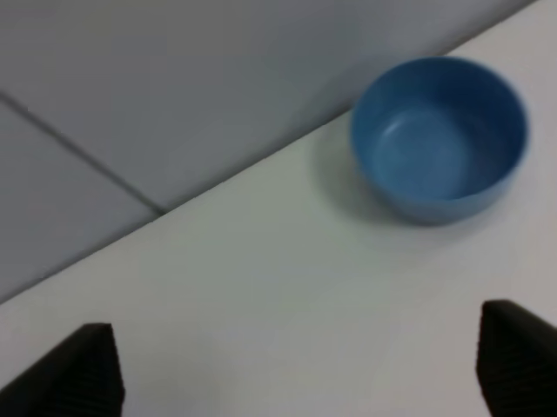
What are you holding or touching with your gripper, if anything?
I'm not holding or touching anything.
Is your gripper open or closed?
Open
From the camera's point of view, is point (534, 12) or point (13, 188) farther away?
Point (534, 12)
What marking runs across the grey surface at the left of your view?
A thin dark line
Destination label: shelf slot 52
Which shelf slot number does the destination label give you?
Slot 52
